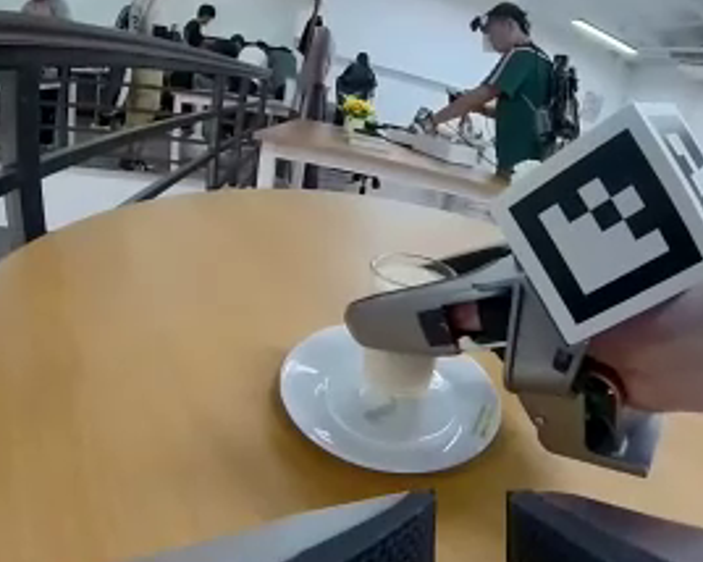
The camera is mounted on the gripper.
Need the closer of the point at column 581, row 242 and the cup located at column 392, row 379 to the camera. -> The point at column 581, row 242
The dish located at column 318, row 413 — depth (cm)? A rough figure will do. -> Approximately 25 cm
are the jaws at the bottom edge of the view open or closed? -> they're open, with a gap between them.
Please report how much more distance separates the camera from the point at column 203, row 198 than from the point at column 546, row 292. Measure in cm. A rough figure will do. -> Approximately 49 cm
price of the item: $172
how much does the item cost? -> it costs $172.
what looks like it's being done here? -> it looks like something is being placed on or picked up from a plate using a gripper.
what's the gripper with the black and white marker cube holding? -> a clear glass with something whitish in it
